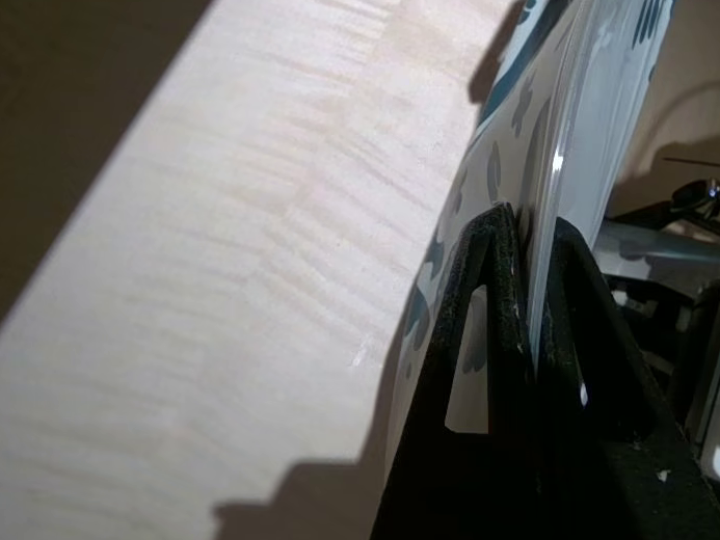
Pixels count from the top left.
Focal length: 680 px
What distance is the point at 357,514 from the camera at?

about 0.281 m

When you look at this photo, can you tell me which of the two, the point at 244,188 or the point at 713,64, is positioned farther away from the camera that took it?

the point at 713,64

What's the depth to the point at 344,30?

about 0.333 m

how far the point at 700,110 from the point at 659,180

about 0.178 m

